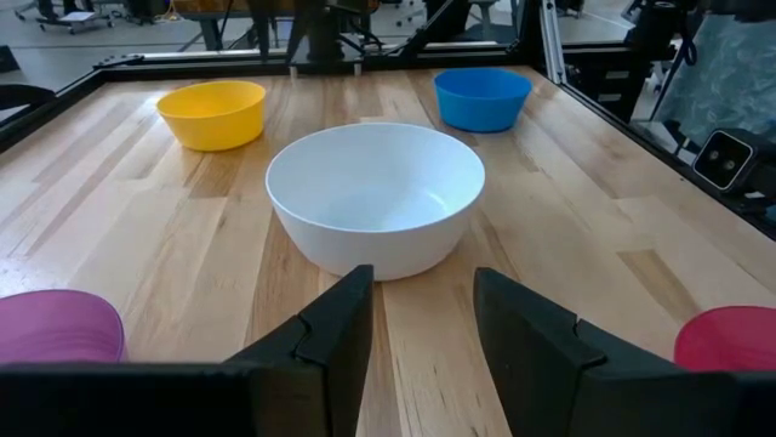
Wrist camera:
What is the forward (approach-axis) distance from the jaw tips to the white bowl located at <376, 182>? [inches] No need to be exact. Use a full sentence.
The gripper's remaining advance to be level with the white bowl located at <376, 182> is 10 in.
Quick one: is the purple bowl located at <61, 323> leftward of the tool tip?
Yes
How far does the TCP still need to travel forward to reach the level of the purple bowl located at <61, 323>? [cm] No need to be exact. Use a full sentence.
The purple bowl located at <61, 323> lies ahead of the gripper tips, along the gripper axis, by 9 cm.
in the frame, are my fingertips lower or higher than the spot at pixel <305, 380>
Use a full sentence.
In the frame, the fingertips appear higher than the spot at pixel <305, 380>.
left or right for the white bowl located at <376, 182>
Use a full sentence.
To center on the white bowl located at <376, 182>, the arm must translate left.
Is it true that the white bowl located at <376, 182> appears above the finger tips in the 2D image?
Yes.
